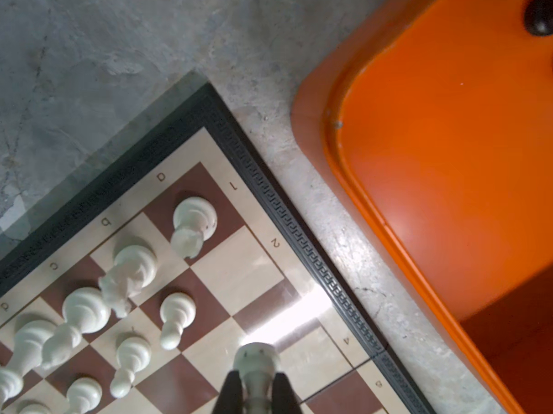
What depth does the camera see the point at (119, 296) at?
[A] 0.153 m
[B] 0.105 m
[B] 0.105 m
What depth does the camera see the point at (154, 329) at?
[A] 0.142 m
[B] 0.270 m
[A] 0.142 m
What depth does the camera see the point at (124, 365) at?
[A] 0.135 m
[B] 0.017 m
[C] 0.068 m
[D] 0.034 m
[A] 0.135 m
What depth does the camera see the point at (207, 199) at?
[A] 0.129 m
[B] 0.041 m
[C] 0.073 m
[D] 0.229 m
[A] 0.129 m
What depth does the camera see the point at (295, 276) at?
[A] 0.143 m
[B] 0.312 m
[A] 0.143 m
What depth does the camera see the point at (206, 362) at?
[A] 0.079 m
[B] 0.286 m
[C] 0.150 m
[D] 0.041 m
[C] 0.150 m
